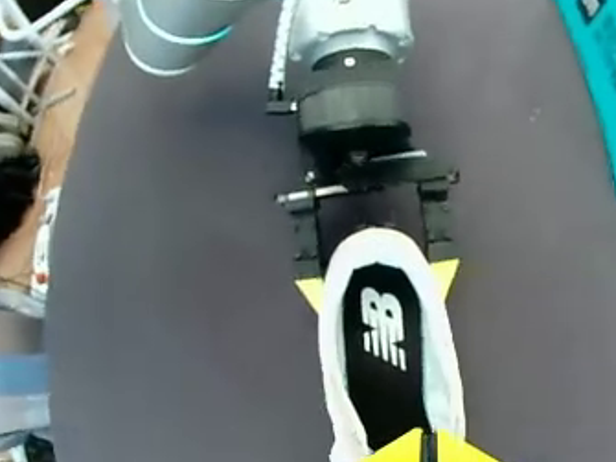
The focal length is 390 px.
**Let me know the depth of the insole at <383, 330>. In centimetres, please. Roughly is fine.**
27 cm.

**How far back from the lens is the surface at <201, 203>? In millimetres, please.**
372 mm.

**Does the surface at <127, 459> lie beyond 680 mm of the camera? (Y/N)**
N.

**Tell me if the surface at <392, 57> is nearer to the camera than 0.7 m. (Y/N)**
Y.

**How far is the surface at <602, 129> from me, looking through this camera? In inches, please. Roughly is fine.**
13 in.

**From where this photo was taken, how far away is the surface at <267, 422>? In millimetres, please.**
302 mm.

